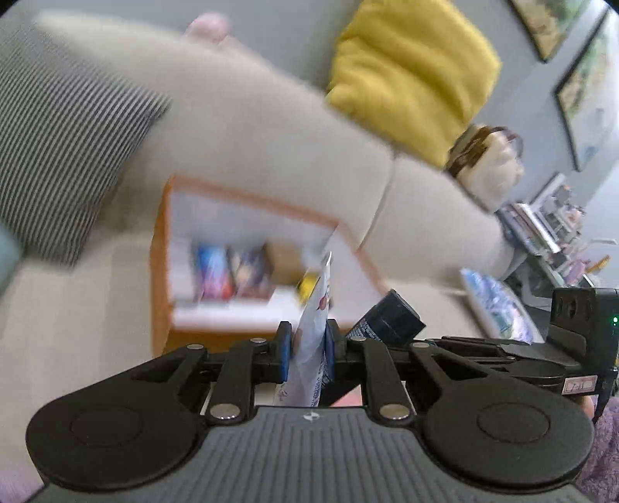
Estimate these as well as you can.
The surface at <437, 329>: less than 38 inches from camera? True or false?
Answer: True
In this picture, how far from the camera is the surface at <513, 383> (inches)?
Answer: 2.4
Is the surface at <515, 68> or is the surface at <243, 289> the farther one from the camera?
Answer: surface at <515, 68>
